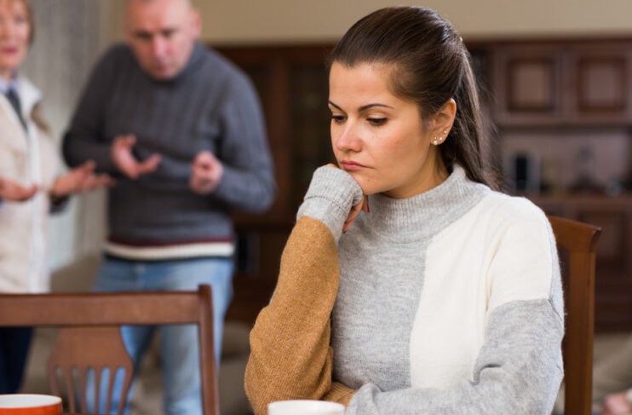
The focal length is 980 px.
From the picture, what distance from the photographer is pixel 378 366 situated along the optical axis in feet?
4.17

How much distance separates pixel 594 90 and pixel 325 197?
15.6 ft

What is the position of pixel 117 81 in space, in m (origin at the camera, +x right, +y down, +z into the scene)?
(-0.54, -0.34, 2.68)

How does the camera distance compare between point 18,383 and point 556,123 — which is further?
point 556,123

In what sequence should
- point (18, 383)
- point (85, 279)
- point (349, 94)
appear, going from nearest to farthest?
point (349, 94) → point (18, 383) → point (85, 279)

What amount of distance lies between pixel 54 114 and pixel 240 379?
7.49 ft

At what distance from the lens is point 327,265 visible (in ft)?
4.13

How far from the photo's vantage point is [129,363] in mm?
1489

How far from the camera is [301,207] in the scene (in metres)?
1.31

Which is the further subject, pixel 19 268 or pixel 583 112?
pixel 583 112

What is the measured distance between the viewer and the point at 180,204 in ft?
8.50

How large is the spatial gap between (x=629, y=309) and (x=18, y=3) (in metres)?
4.28

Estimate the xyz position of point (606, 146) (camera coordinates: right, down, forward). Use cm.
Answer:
(178, -37, 603)

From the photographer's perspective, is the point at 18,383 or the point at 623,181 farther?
the point at 623,181

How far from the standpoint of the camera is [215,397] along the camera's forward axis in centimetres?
145

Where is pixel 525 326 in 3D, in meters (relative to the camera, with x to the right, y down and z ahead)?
(0.24, 0.14, 1.15)

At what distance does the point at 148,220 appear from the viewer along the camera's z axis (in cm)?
258

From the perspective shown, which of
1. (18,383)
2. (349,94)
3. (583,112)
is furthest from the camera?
(583,112)

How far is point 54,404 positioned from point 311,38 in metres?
5.27

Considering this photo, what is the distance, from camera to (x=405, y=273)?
4.34 feet

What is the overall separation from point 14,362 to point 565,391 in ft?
4.57

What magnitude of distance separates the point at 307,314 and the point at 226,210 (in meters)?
1.43

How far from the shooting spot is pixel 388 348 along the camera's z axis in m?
1.27
